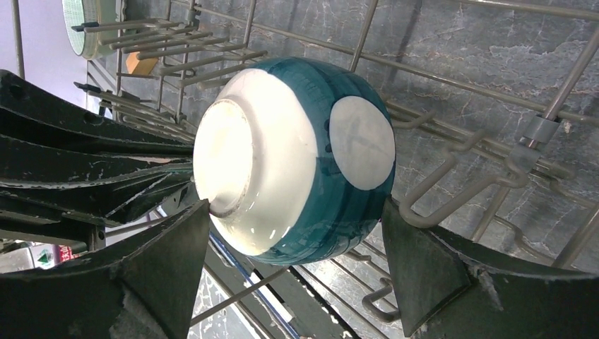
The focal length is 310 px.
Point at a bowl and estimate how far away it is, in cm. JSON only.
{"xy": [294, 147], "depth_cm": 11.6}
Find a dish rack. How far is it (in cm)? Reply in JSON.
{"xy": [481, 162], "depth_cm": 19.1}
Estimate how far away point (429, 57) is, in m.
0.202
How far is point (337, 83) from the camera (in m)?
0.128
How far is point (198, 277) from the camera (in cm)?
12.7
